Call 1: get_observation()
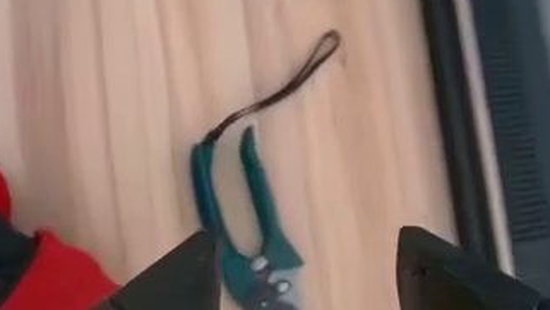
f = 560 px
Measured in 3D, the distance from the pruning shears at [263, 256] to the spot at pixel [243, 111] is 9cm.
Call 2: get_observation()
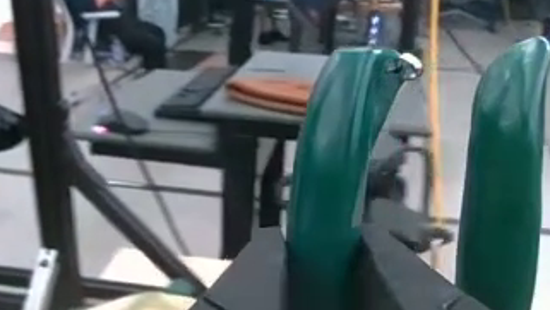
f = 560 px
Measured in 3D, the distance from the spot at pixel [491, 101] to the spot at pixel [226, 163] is 106cm.
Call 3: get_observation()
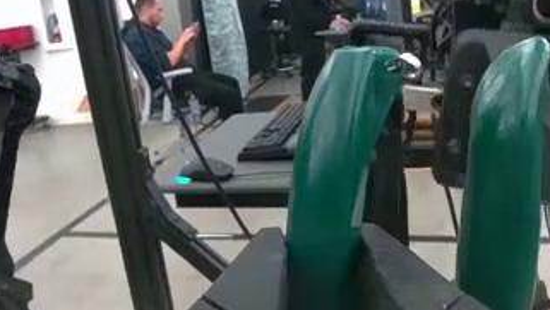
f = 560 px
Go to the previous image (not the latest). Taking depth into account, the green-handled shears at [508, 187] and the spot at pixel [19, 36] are 58cm apart.
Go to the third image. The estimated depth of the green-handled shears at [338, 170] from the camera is 9cm.
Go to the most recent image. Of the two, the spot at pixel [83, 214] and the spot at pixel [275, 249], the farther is the spot at pixel [83, 214].
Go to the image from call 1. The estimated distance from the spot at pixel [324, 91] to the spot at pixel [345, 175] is 6cm.
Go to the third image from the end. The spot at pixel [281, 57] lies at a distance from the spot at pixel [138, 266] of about 16cm.
